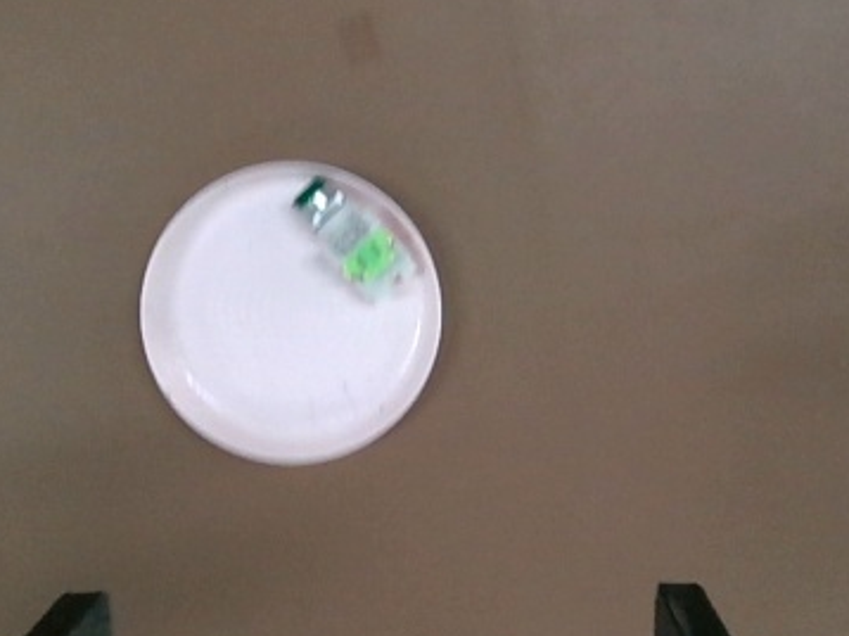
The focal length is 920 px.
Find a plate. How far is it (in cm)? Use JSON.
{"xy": [290, 369], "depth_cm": 58.7}
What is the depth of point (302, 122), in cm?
57.9
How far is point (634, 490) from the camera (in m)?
0.610
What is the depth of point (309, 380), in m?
0.589
